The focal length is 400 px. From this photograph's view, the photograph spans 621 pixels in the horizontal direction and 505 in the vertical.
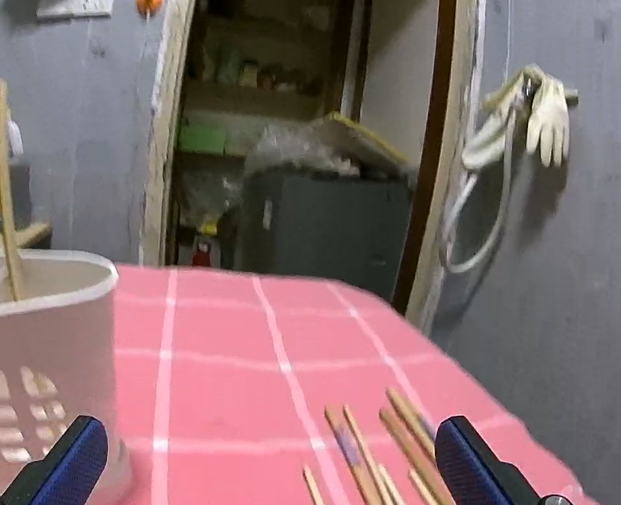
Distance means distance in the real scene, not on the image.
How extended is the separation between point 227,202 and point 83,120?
4.482ft

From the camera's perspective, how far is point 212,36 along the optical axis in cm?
186.6

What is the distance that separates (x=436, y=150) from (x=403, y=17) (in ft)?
3.018

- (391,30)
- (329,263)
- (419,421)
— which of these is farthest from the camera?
(391,30)

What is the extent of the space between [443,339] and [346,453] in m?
0.936

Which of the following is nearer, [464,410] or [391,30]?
[464,410]

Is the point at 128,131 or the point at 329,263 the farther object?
the point at 329,263

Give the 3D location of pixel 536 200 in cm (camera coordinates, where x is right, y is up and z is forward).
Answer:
(54.9, 14.1, 84.9)

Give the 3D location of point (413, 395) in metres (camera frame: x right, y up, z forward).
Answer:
(0.096, -0.126, 0.335)

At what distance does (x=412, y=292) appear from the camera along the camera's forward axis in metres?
1.101

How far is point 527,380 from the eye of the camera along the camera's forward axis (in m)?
0.806

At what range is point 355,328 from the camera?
0.439 meters

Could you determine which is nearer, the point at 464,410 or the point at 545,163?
the point at 464,410

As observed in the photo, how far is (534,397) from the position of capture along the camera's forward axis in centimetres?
77.1

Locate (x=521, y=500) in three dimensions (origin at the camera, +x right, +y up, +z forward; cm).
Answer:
(4.7, -5.0, 6.3)

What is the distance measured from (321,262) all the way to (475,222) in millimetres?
544

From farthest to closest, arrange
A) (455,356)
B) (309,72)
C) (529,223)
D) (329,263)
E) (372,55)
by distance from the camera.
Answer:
(309,72) → (372,55) → (329,263) → (455,356) → (529,223)

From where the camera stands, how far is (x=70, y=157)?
708 mm

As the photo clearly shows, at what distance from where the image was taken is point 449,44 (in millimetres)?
964

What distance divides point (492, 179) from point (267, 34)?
1585 mm

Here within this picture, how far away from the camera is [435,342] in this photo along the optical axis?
110.3 cm

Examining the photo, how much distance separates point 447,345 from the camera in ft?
3.637

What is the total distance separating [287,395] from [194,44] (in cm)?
204.2
